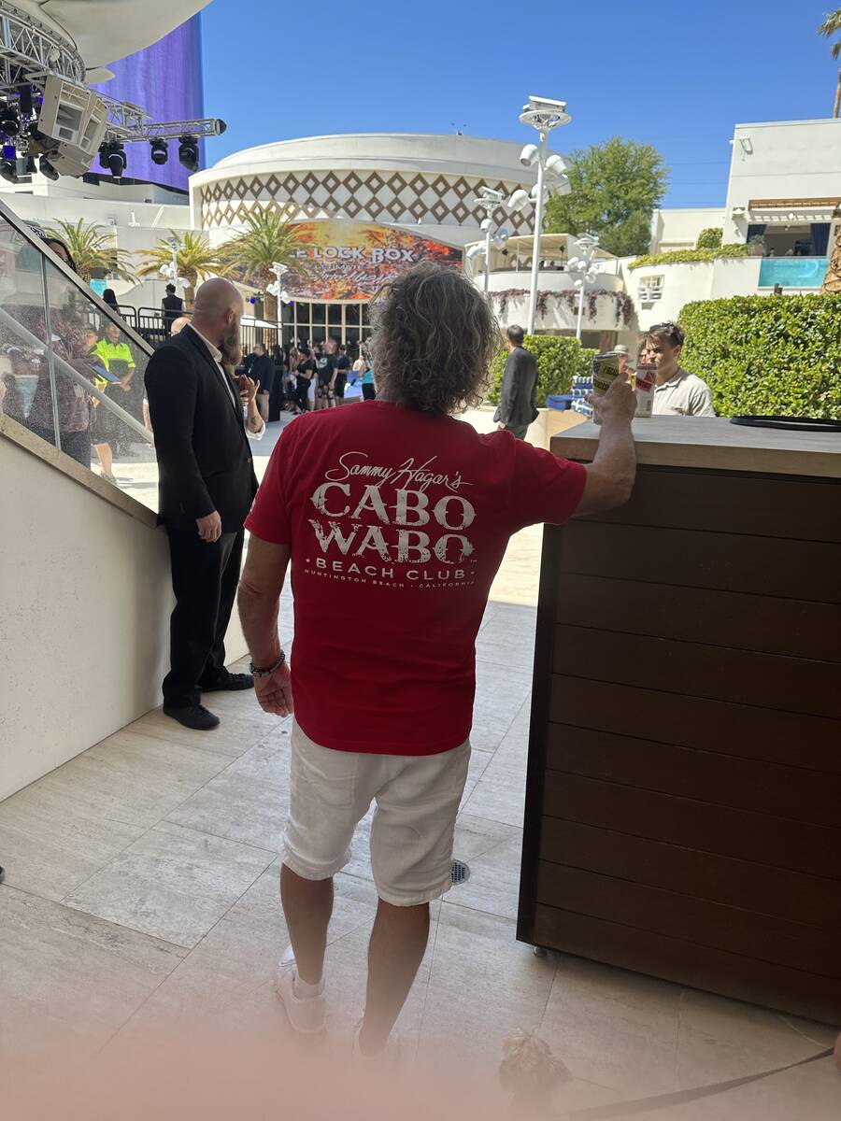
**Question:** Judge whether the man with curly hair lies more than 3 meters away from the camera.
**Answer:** No

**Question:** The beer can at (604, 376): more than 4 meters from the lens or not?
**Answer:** No

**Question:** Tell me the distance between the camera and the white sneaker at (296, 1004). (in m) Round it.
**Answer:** 2.2 meters

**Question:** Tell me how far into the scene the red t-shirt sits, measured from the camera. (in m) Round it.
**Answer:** 1.8 meters

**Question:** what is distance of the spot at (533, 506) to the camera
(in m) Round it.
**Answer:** 1.9 meters

